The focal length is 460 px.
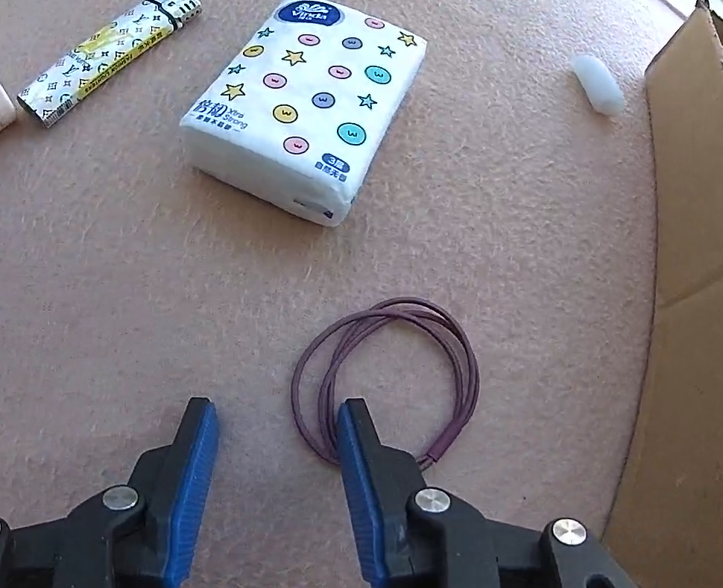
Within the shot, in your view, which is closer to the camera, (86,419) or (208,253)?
(86,419)

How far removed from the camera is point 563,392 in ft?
0.48

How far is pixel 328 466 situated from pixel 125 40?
0.17 m

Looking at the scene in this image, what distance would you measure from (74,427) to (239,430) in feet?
0.17

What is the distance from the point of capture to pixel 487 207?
158 mm

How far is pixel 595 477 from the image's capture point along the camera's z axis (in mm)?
140

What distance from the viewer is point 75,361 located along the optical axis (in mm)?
117

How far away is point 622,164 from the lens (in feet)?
0.60

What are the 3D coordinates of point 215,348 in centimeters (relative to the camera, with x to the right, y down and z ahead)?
(-4.2, 1.6, 12.7)

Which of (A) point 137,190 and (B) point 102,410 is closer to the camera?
(B) point 102,410

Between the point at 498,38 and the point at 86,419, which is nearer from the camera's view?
the point at 86,419

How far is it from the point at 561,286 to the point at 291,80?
0.11 m

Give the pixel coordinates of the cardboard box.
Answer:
(706, 299)

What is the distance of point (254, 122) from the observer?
0.12 m

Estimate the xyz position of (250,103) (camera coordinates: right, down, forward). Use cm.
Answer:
(-3.0, -5.4, 11.9)

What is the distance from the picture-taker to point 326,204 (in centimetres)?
12.3

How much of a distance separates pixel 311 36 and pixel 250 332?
95 millimetres

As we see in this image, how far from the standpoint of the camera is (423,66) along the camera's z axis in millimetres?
173
